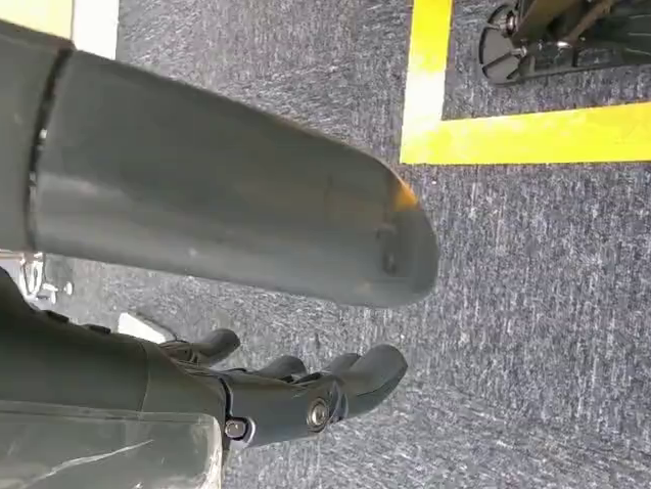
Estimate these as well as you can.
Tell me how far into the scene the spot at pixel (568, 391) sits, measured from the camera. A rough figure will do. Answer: Around 24 inches
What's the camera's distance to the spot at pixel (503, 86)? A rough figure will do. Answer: Around 25 inches
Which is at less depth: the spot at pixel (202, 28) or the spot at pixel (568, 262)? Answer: The spot at pixel (568, 262)
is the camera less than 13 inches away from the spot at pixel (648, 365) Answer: No
